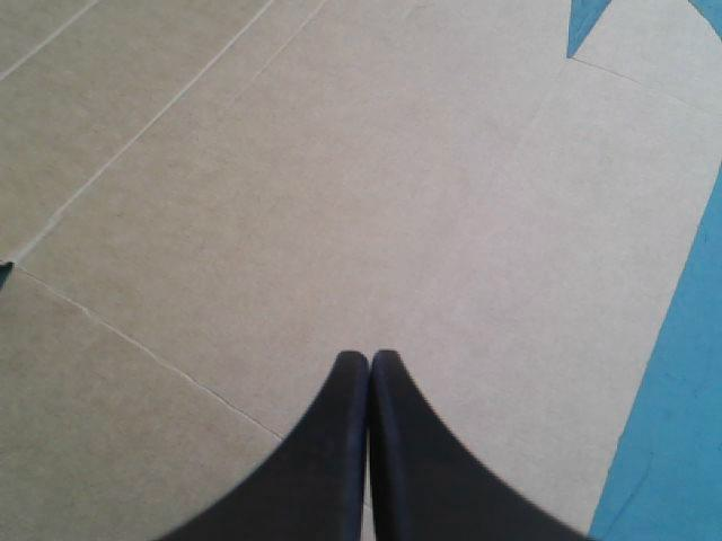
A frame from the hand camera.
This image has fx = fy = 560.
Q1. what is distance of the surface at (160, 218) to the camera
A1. 11.4 inches

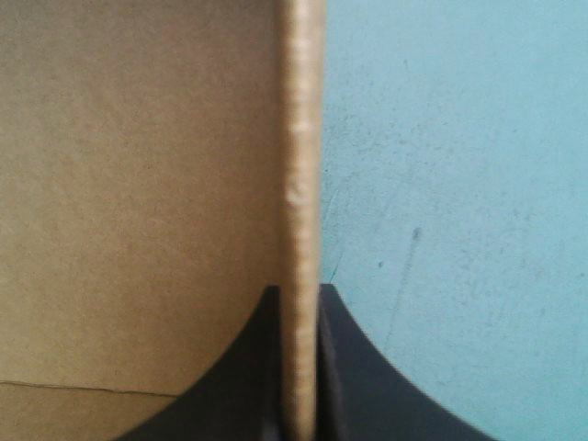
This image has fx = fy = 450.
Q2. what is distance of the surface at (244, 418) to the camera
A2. 2.5 inches

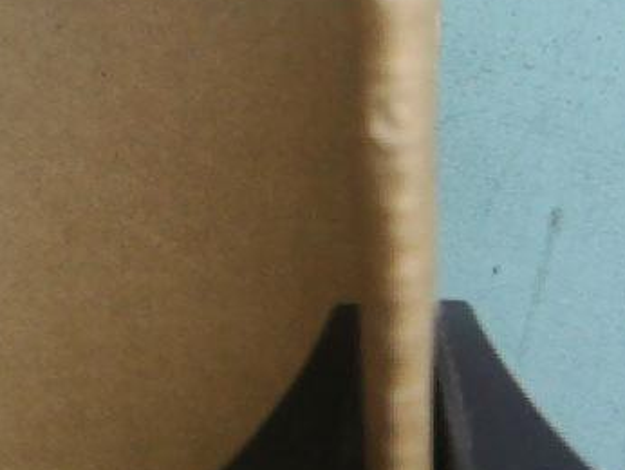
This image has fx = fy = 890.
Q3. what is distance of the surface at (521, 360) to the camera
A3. 15.7 inches

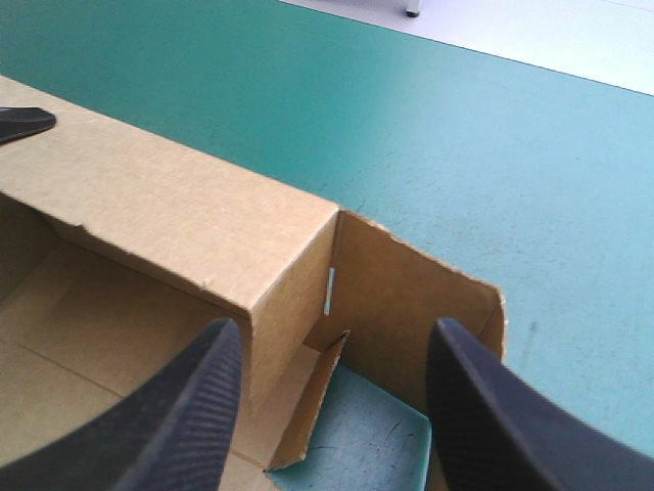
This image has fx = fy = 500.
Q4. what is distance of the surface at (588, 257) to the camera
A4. 19.2 inches

